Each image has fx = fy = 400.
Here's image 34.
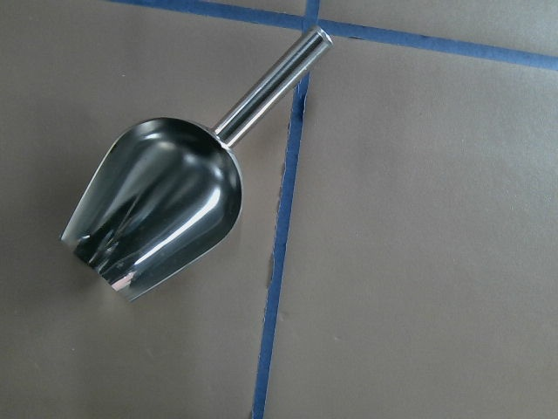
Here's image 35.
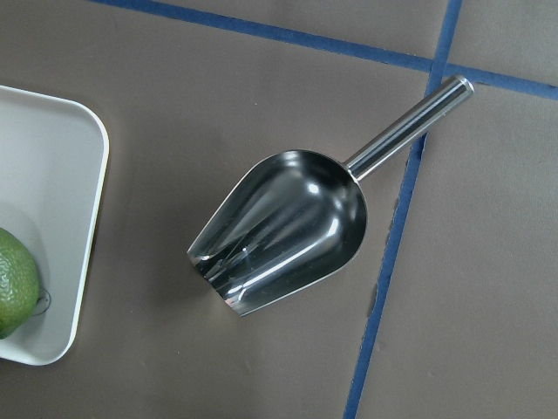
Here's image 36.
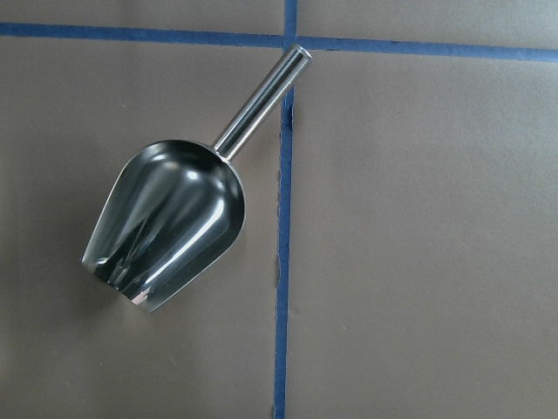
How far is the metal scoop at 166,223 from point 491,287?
29 cm
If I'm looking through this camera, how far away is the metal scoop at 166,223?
31 cm
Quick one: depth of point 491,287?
36 cm
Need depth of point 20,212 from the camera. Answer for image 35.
34 cm
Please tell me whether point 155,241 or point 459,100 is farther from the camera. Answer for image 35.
Point 155,241
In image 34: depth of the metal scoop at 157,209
29 cm
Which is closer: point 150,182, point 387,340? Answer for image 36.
Point 150,182
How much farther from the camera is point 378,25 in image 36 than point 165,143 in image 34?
6 cm
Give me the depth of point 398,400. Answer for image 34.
35 cm
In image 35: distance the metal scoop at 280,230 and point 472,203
16 cm
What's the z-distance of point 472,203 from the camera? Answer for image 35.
32 cm
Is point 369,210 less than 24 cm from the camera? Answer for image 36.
No
